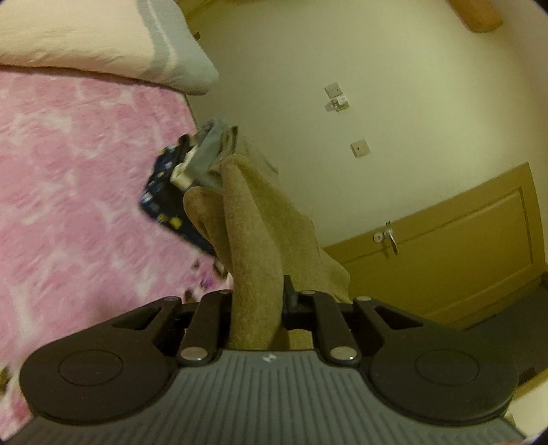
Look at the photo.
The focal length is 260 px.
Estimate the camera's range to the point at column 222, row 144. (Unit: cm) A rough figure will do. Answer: 54 cm.
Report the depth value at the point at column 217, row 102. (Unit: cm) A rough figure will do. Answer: 174 cm.
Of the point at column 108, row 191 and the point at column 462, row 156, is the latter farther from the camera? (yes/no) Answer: Yes.
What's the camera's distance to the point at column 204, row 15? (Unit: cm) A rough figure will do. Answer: 160 cm.
